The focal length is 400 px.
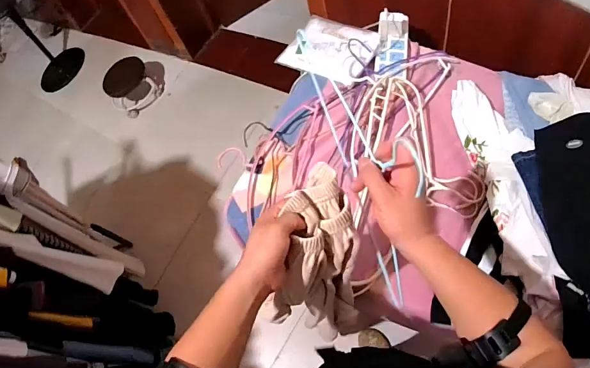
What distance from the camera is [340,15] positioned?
117.6 cm

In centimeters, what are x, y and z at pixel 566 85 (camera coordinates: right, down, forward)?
(61.4, -21.9, 71.4)

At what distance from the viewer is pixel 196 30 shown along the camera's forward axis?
80.85 inches

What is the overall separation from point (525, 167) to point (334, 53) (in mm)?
502

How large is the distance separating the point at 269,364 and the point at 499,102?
1150 millimetres

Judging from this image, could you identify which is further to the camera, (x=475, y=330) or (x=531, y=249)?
(x=531, y=249)

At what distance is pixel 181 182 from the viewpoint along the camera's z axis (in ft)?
6.147

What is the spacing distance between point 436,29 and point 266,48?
133.6 cm

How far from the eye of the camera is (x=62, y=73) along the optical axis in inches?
92.91

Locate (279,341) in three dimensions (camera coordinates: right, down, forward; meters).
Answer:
(-0.053, 0.580, 1.370)

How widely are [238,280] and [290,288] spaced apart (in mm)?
113

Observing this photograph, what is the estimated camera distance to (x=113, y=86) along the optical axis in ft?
6.459

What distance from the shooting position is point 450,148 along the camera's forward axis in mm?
786

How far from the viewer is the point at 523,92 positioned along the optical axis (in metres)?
0.770

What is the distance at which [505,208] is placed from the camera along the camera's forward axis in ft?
2.142

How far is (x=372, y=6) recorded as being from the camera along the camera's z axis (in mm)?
1083

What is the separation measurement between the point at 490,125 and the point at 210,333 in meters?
0.691

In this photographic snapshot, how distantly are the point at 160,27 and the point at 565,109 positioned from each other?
6.076 feet

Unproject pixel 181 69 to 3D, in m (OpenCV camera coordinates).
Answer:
(-0.636, -0.643, 2.079)
